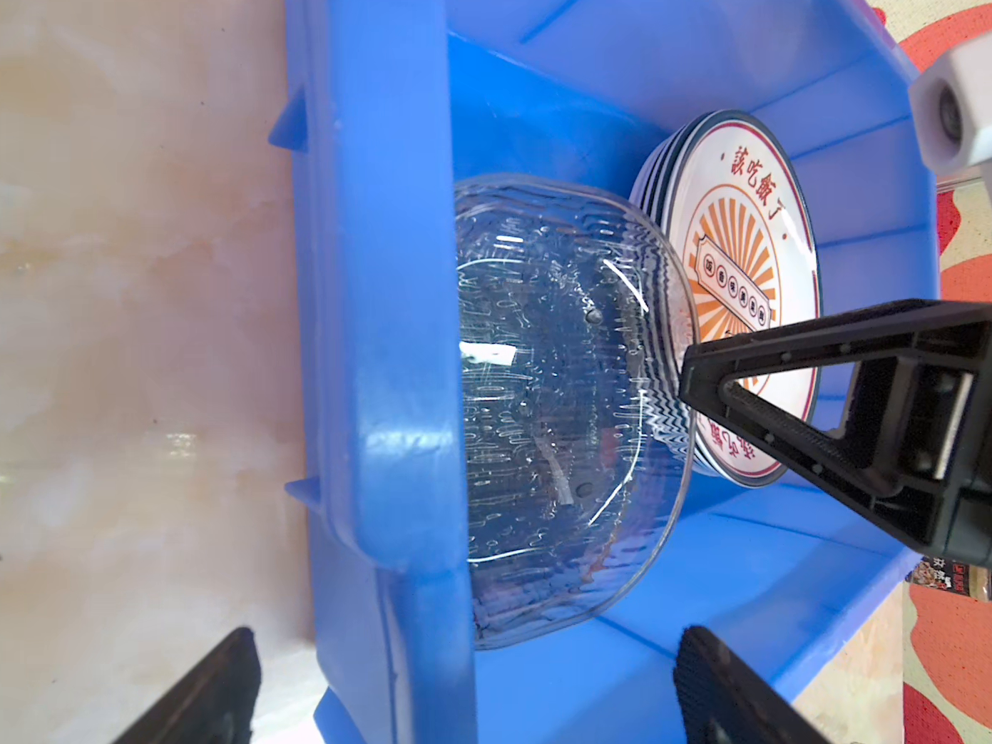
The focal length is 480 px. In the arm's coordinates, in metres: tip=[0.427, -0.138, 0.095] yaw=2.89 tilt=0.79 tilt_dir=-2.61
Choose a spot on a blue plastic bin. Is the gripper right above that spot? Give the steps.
Blue plastic bin: at (554, 742)
Where the gripper would land: (326, 554)
Gap right in the image ≈ 0.033 m
Gap up in the image ≈ -0.034 m
Image right, in the arm's axes = (cos(yaw), sin(yaw)) = (cos(2.89), sin(2.89)) = (-0.969, 0.249)
Image up, in the arm's axes = (-sin(yaw), cos(yaw)) = (-0.249, -0.969)
Move = gap right × image right + gap up × image up = 0.033 × (-0.969, 0.249) + (-0.034) × (-0.249, -0.969) = (-0.024, 0.041) m
Target = tip + move = (0.427, -0.138) + (-0.024, 0.041) = (0.403, -0.097) m
Distance to move = √((-0.024)² + 0.041²) = 0.048 m
Lined up (within 0.02 m)? 0.048 ≥ 0.02, so no
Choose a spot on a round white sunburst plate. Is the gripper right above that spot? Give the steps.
Round white sunburst plate: at (720, 195)
Where the gripper would land: (326, 554)
Gap right in the image ≈ 0.199 m
Gap up in the image ≈ 0.149 m
Image right, in the arm's axes = (cos(yaw), sin(yaw)) = (cos(2.89), sin(2.89)) = (-0.969, 0.249)
Image up, in the arm's axes = (-sin(yaw), cos(yaw)) = (-0.249, -0.969)
Move = gap right × image right + gap up × image up = 0.199 × (-0.969, 0.249) + 0.149 × (-0.249, -0.969) = (-0.230, -0.095) m
Target = tip + move = (0.427, -0.138) + (-0.230, -0.095) = (0.197, -0.233) m
Distance to move = √((-0.230)² + (-0.095)²) = 0.249 m
Lined up (within 0.02 m)? 0.249 ≥ 0.02, so no
